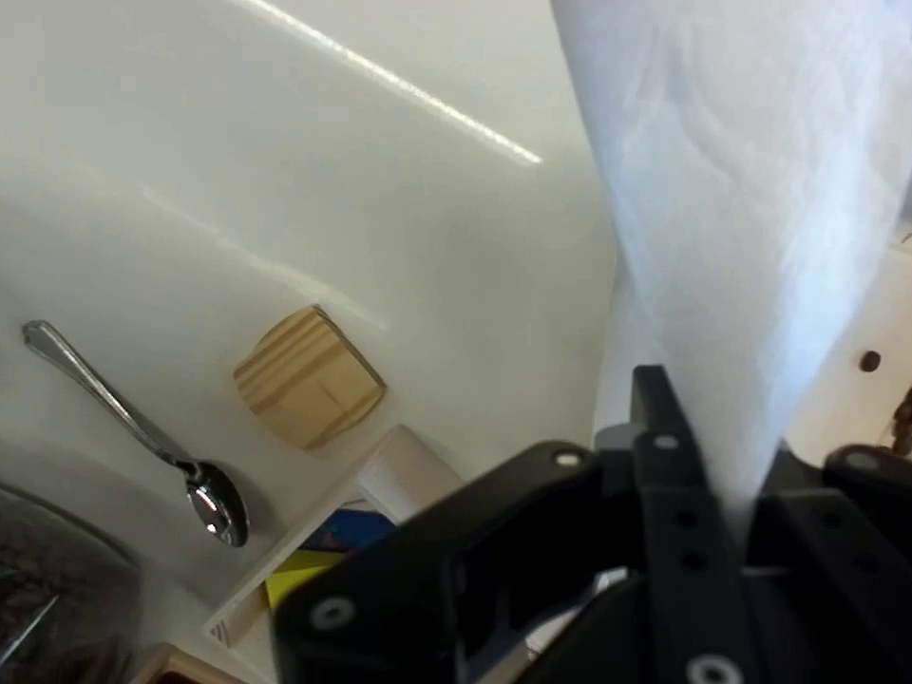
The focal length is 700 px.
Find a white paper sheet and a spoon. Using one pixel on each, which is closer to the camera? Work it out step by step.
White paper sheet: pixel (749, 218), depth: about 14.8 cm
Spoon: pixel (138, 427), depth: about 39.4 cm
Depths: 14.8 < 39.4
Closer: white paper sheet
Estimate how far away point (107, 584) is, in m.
0.382
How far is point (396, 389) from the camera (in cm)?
36.6
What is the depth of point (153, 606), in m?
0.437
